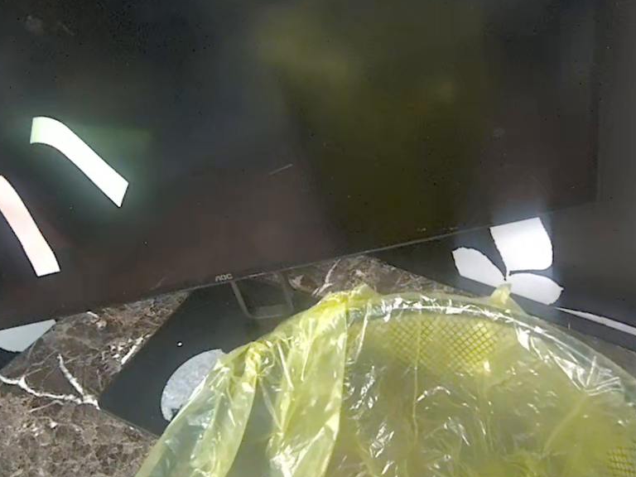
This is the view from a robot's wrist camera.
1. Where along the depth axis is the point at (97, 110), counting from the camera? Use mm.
391mm.
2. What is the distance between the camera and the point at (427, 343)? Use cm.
29.3cm.
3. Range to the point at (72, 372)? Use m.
0.692m.
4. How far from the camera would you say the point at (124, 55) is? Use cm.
37.0cm.
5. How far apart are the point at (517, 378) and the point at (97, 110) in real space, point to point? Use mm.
305mm.
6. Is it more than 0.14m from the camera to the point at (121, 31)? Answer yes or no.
Yes.
